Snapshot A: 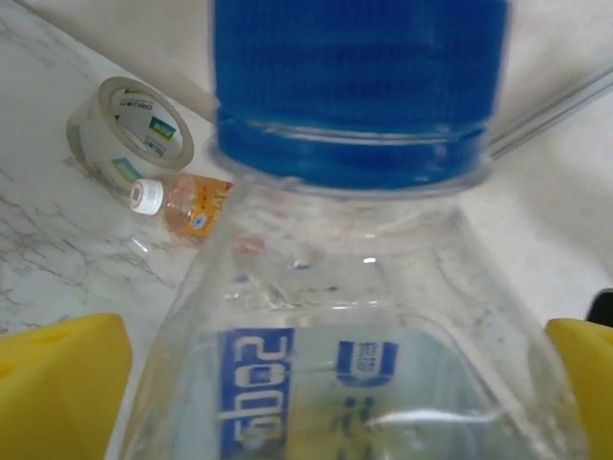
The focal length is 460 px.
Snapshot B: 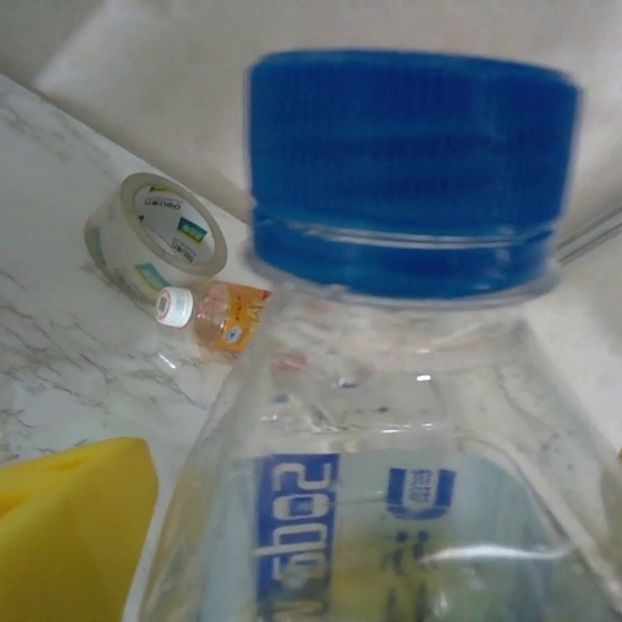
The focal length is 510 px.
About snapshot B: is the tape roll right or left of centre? left
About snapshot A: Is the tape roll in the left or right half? left
